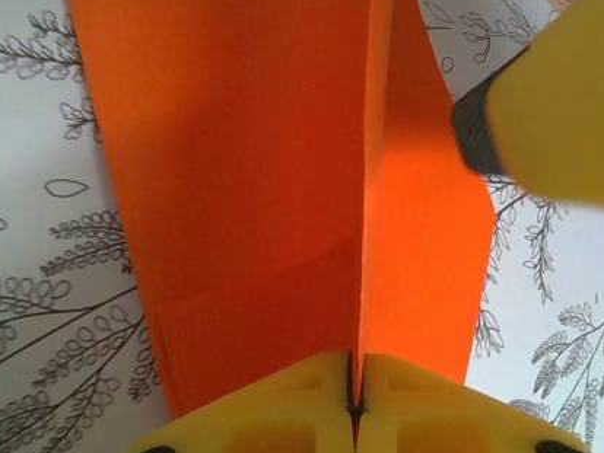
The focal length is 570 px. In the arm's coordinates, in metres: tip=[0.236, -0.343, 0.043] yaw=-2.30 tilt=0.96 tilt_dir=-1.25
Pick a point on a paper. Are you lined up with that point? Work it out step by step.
Paper: pixel (238, 86)
Where the gripper would land if lowered vertically: (275, 381)
Offset right in the picture ≈ -0.013 m
Offset up in the picture ≈ 0.061 m
Picture right, in the arm's axes = (cos(yaw), sin(yaw)) = (cos(-2.30), sin(-2.30)) = (-0.666, -0.746)
Picture up, in the arm's axes = (-sin(yaw), cos(yaw)) = (0.746, -0.666)
Move = offset right × picture right + offset up × picture up = -0.013 × (-0.666, -0.746) + 0.061 × (0.746, -0.666) = (0.054, -0.031) m
New position = tip + move = (0.236, -0.343) + (0.054, -0.031) = (0.290, -0.374) m
Length of the move = √(0.054² + (-0.031)²) = 0.062 m
Lined up (within 0.02 m)? 0.062 ≥ 0.02, so no
